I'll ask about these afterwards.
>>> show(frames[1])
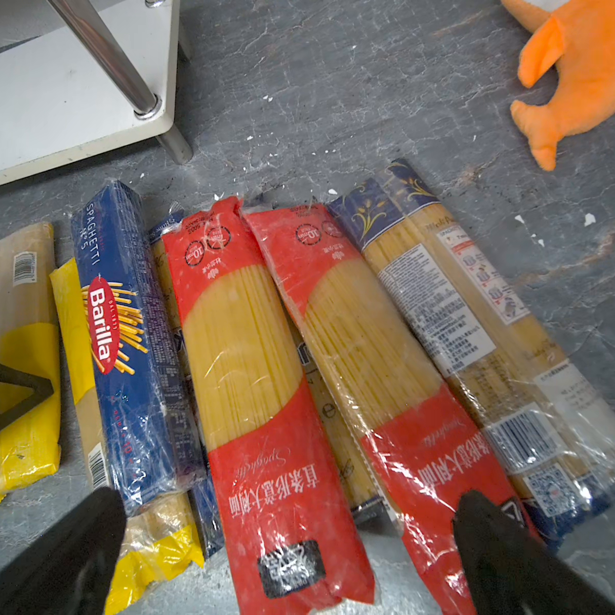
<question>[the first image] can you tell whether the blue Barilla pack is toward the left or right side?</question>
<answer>left</answer>
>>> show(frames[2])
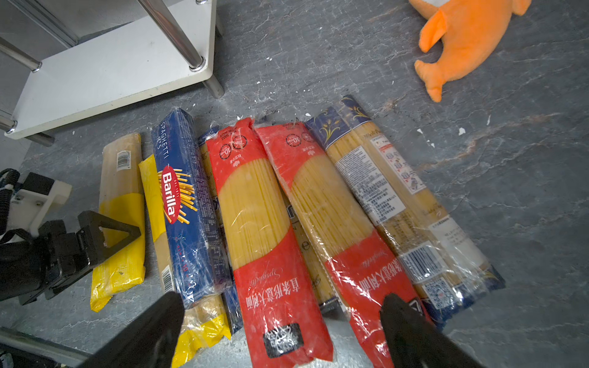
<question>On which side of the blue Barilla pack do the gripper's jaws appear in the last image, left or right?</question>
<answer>right</answer>
